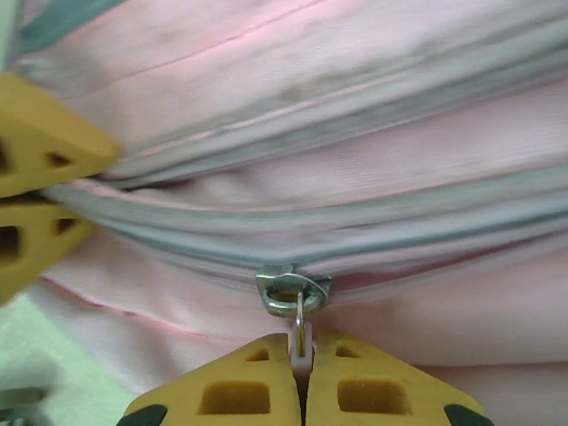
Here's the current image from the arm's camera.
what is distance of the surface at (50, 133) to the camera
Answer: Around 100 millimeters
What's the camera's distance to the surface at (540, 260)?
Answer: Around 89 millimeters
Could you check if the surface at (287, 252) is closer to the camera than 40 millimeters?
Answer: Nope
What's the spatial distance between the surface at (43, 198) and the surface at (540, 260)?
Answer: Around 116 millimeters
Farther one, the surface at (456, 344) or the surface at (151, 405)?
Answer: The surface at (456, 344)
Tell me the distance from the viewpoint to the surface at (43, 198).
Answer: Around 107 millimeters
